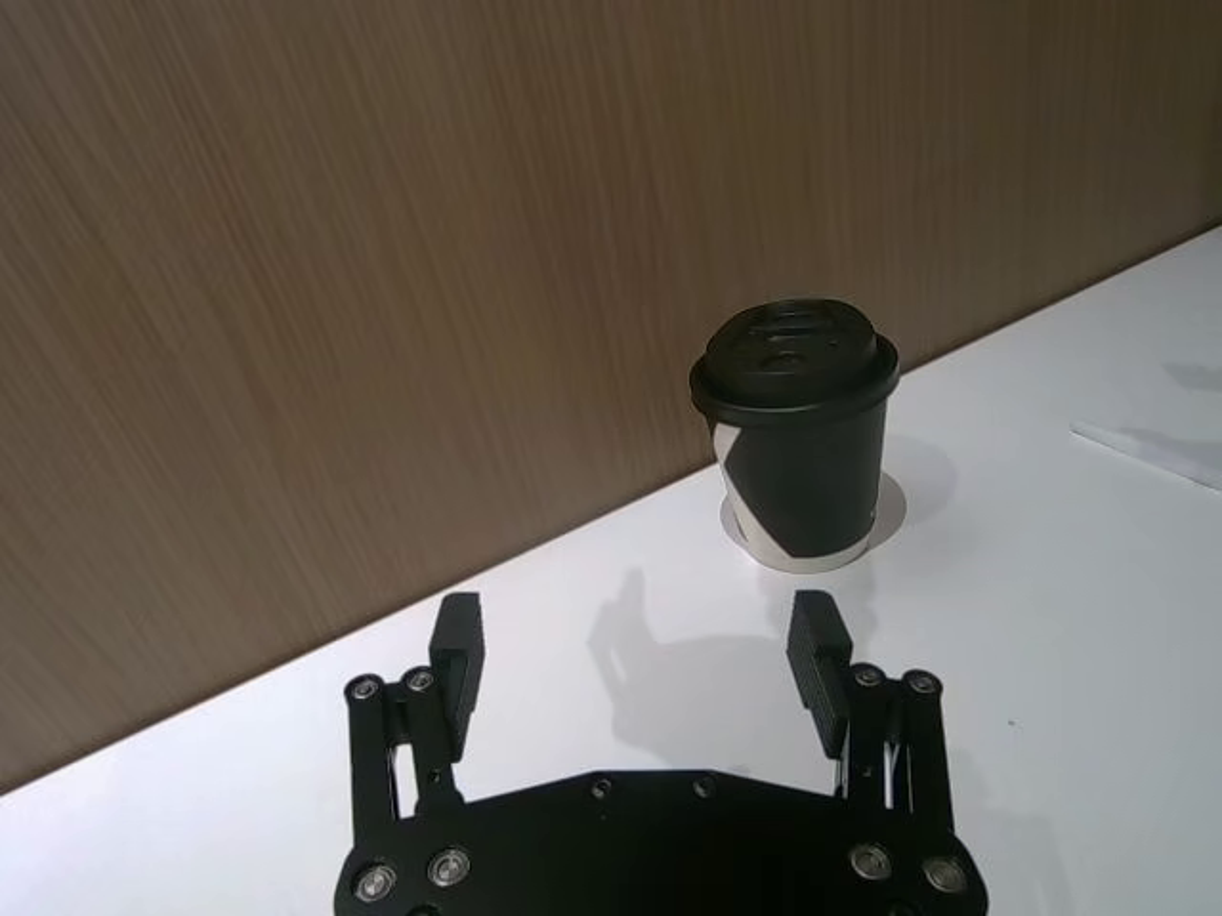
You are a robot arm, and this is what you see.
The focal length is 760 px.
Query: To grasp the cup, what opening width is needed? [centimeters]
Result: 7.5
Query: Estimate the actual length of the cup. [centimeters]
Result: 12.5
